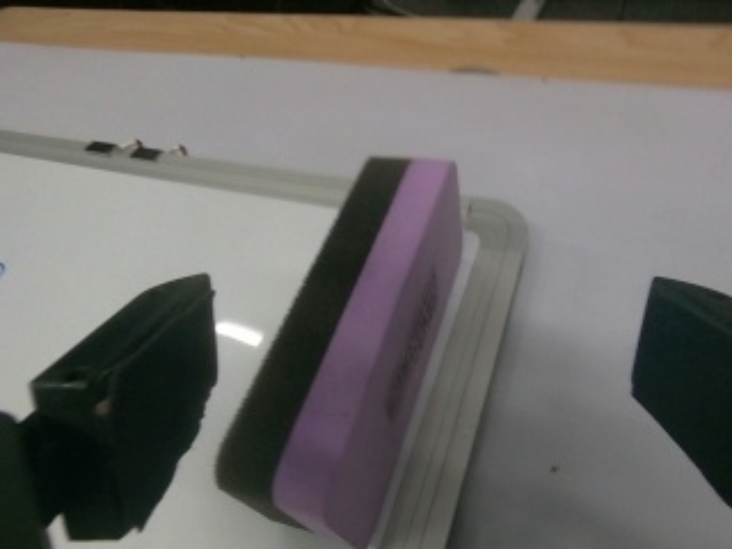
Find the depth of point (200, 67). In inches, please.
Answer:
13.3
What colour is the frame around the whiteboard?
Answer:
Grey
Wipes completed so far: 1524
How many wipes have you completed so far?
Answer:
1524 wipes
what is distance between point (646, 209) and the eraser at pixel (376, 353)
In inches, please.
Answer:
5.7
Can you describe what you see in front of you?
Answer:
A purple and black eraser stands on its edge near the corner of a grey-framed whiteboard lying on a white surface, with my dark gripper fingers on either side.
